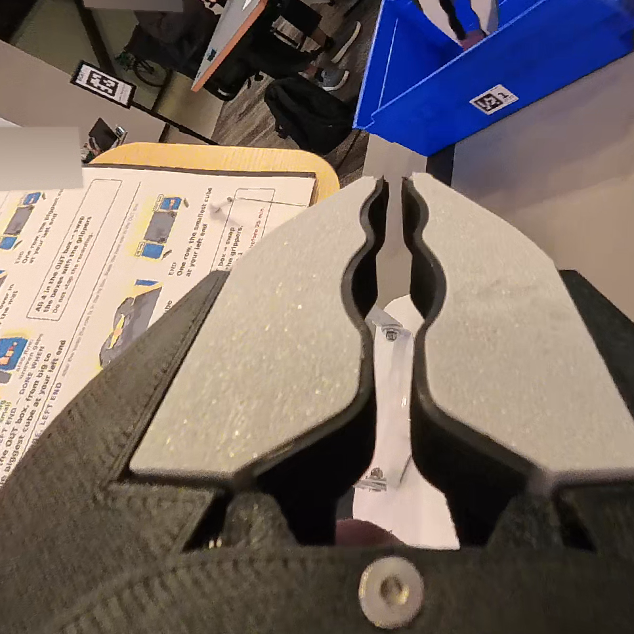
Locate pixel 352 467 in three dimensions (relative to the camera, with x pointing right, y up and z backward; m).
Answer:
(0.006, -0.020, -0.079)

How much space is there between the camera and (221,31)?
258.4 centimetres

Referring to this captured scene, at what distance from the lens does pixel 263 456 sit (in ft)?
0.229

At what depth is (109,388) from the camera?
0.264 feet

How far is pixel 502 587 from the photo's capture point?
0.172 feet

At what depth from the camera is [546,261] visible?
0.091 m

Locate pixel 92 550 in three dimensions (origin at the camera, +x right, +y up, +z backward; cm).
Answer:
(-2.2, -2.3, -6.5)

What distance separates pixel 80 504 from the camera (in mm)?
69

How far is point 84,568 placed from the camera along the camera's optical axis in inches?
2.51

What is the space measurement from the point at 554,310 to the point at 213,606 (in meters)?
0.060

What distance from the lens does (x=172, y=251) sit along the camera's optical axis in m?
0.432

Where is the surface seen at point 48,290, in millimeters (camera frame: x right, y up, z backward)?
(-200, 28, -443)

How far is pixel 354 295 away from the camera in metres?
0.092
